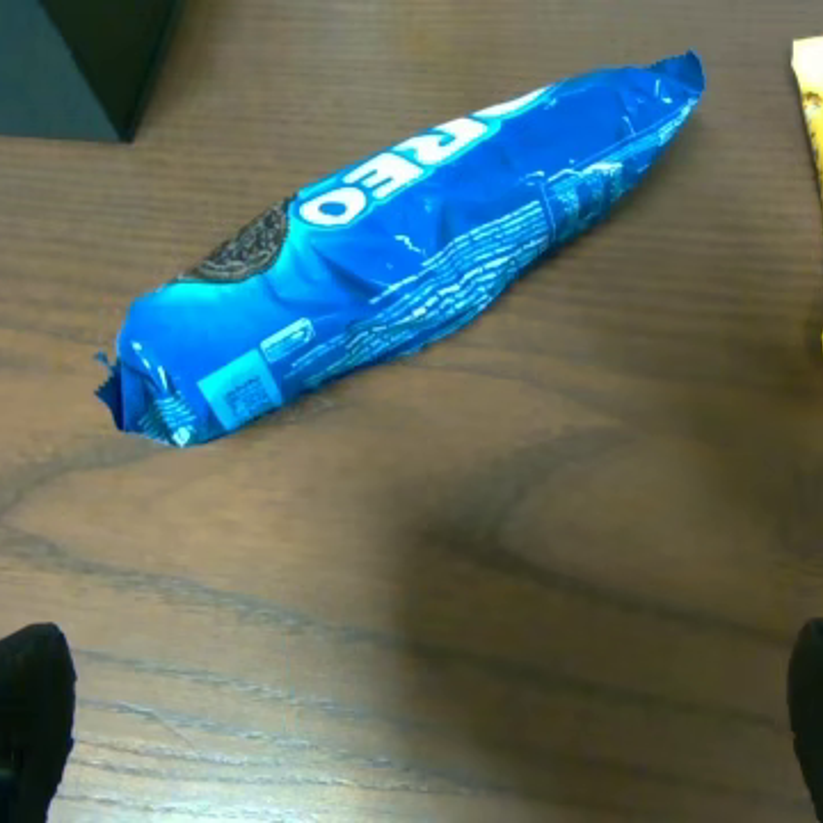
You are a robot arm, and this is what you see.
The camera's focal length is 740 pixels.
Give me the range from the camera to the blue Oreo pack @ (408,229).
approximately 19.4 cm
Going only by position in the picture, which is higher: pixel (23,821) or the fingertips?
the fingertips
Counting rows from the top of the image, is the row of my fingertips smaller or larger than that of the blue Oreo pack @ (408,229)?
larger
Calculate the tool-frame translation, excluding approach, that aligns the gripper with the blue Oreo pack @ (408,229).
0.4 cm to the left, 3.3 cm up
